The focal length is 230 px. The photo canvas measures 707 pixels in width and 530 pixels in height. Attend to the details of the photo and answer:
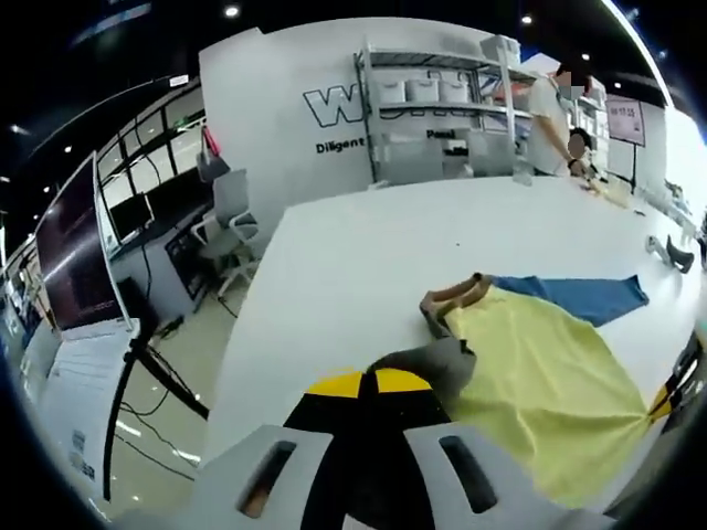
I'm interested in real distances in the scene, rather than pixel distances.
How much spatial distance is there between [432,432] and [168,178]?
394.4cm

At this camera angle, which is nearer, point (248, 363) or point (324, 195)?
point (248, 363)

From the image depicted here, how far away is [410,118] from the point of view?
2268mm

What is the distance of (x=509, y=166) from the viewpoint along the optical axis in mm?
1964

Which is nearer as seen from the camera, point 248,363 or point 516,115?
point 248,363

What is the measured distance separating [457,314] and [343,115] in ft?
8.31

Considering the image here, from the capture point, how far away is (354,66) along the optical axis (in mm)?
1883

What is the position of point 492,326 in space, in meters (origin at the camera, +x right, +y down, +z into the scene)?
(0.187, 0.087, 0.285)

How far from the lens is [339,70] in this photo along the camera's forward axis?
1884 mm

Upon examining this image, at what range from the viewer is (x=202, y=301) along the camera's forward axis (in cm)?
178.3

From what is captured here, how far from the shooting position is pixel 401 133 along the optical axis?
2343 mm

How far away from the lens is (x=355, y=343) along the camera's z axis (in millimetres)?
315

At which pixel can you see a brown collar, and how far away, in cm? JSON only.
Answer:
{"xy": [454, 296], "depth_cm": 33.6}

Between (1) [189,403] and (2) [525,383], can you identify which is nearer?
(2) [525,383]

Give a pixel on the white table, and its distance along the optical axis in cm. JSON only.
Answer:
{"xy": [354, 254], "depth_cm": 52.8}

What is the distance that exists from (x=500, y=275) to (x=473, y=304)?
11.2 centimetres

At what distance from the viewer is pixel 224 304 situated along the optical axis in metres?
1.72

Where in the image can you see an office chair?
(228, 214)

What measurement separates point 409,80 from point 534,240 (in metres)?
1.97

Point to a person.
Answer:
(551, 110)

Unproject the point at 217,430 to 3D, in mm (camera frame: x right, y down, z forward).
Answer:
(-184, 214, 203)
